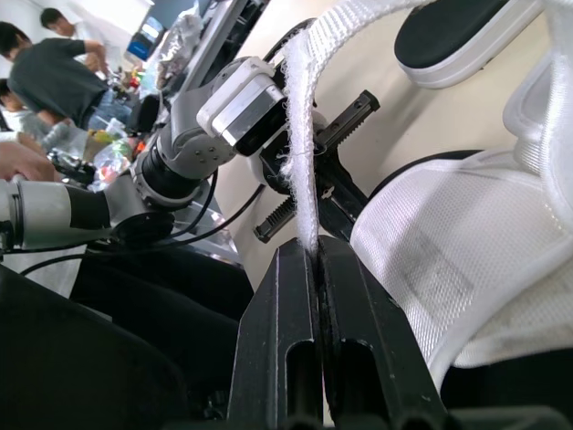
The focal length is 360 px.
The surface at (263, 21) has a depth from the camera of 0.714 meters.
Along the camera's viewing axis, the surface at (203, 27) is 1.411 meters out.
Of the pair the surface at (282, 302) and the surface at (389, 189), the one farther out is the surface at (389, 189).
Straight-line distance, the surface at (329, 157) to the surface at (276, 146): 0.036 meters.
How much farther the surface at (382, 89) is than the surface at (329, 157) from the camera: 0.069 meters.
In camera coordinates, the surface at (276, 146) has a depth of 0.227 meters.
